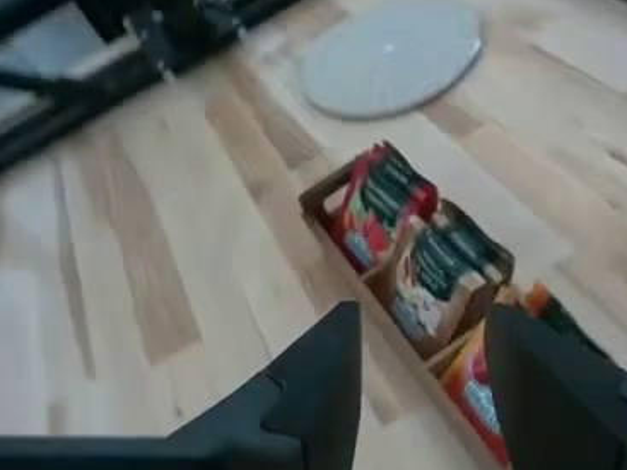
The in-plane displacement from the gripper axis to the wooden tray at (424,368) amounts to 0.7 in right and 5.0 in down.
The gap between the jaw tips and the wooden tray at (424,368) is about 8.3 in.
